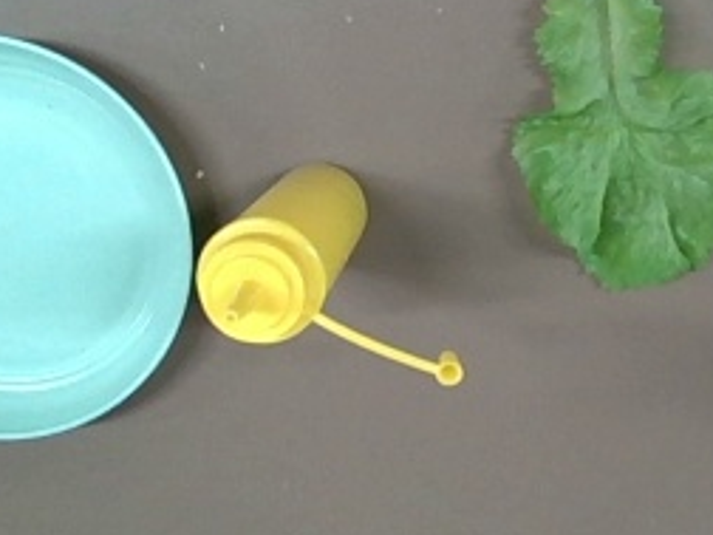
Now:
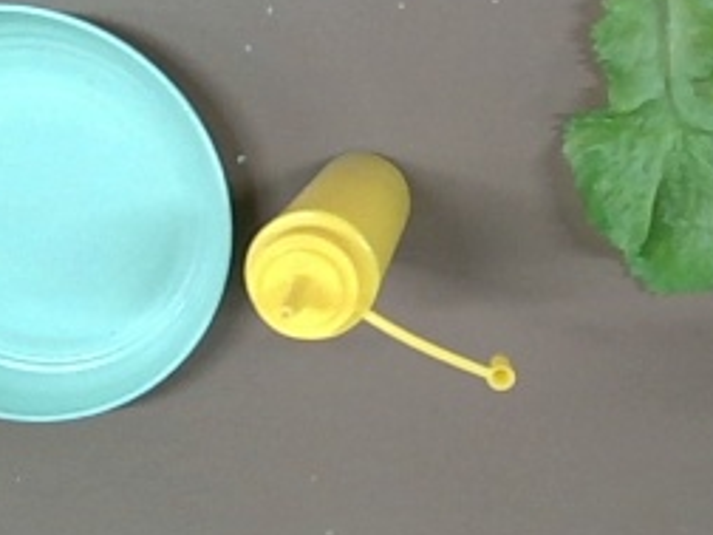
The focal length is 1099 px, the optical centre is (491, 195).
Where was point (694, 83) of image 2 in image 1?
[636, 82]
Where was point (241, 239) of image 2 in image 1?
[197, 250]
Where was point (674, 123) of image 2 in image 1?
[620, 121]
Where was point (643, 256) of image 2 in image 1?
[596, 253]
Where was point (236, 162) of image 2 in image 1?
[194, 178]
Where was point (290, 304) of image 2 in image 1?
[236, 308]
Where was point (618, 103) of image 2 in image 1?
[564, 104]
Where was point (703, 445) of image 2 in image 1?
[665, 437]
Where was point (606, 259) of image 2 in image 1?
[561, 257]
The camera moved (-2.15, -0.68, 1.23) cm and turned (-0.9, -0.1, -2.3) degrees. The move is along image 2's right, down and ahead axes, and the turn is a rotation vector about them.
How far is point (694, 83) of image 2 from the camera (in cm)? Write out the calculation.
In image 1: (636, 82)
Lens distortion: small
With the camera's turn undone = (636, 82) rotated by (0.9, 0.1, 2.3) degrees = (643, 70)
Shift in x = 643 - 694 = -51 px
Pixels from centre = 643 - 491 = 152 px
Depth = (focal length * move right - pixels from centre * move ahead) / shift = (1099 * (-2.15) - 152 * 1.23) / (-51) = (-2362.85 - 186.96) / (-51) = -2549.81 / (-51) = 50.0 cm
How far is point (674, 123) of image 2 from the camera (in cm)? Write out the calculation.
In image 1: (620, 121)
Lens distortion: small
With the camera's turn undone = (620, 121) rotated by (0.9, 0.1, 2.3) degrees = (625, 109)
Shift in x = 625 - 674 = -49 px
Pixels from centre = 625 - 491 = 134 px
Depth = (focal length * move right - pixels from centre * move ahead) / shift = (1099 * (-2.15) - 134 * 1.23) / (-49) = (-2362.85 - 164.82) / (-49) = -2527.67 / (-49) = 51.6 cm
